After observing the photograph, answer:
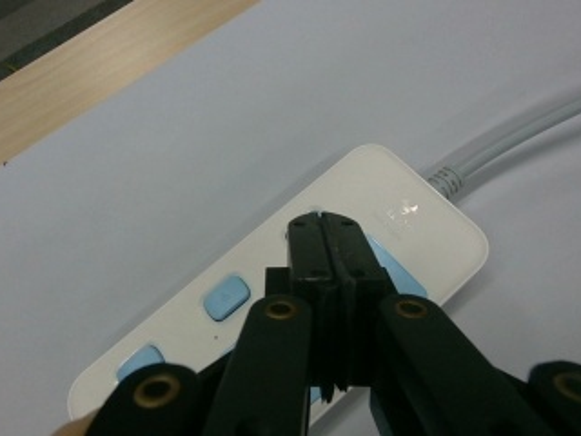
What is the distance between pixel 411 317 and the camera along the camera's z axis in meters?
0.070

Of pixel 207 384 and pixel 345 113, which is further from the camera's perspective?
pixel 345 113

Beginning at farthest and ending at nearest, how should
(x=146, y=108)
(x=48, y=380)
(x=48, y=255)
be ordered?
1. (x=146, y=108)
2. (x=48, y=255)
3. (x=48, y=380)

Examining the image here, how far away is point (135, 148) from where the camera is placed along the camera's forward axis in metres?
0.231

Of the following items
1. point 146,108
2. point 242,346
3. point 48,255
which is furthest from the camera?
point 146,108

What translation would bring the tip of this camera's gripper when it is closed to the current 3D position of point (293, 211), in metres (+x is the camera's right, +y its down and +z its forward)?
(-0.008, -0.010, 0.054)

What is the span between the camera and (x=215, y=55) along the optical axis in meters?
0.250

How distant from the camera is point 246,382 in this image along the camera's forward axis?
0.181 ft

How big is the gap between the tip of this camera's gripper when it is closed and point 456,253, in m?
0.067

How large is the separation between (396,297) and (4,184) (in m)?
0.251

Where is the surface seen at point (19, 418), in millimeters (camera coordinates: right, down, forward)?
(-126, 93, 181)

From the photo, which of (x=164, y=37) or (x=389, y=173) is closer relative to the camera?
(x=389, y=173)

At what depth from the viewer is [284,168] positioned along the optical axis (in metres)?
0.212

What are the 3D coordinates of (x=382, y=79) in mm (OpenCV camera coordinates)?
(53, -80, 226)

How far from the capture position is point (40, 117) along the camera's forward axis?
0.281m

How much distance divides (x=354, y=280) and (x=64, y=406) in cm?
17.2

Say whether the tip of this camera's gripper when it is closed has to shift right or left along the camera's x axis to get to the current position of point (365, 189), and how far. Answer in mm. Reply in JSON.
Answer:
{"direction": "right", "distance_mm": 23}

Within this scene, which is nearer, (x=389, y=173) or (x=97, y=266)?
(x=389, y=173)

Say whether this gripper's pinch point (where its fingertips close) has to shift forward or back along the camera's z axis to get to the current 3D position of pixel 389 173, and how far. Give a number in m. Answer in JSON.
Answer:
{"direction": "forward", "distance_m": 0.055}

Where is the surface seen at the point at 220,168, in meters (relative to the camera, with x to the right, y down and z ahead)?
(-0.038, -0.027, 0.217)

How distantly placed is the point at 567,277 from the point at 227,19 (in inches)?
10.51

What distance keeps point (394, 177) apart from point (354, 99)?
75 mm

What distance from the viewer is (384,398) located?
0.237 ft

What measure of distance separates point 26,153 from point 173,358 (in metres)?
0.176

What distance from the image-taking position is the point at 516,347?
0.542 ft

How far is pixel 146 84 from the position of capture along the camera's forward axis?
0.816ft

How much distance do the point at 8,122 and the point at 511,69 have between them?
13.14 inches
